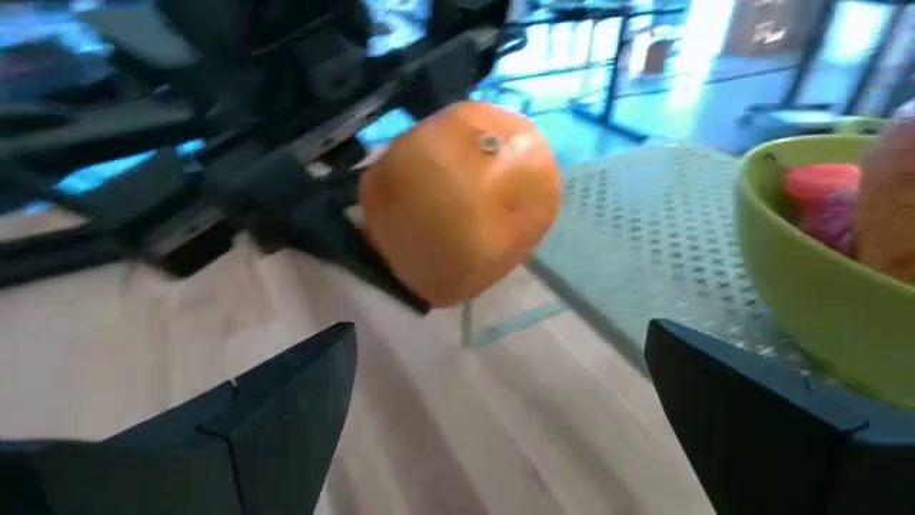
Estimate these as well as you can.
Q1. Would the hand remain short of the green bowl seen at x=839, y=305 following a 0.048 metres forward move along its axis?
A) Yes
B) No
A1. B

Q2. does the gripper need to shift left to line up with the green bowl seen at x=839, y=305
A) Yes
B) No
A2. B

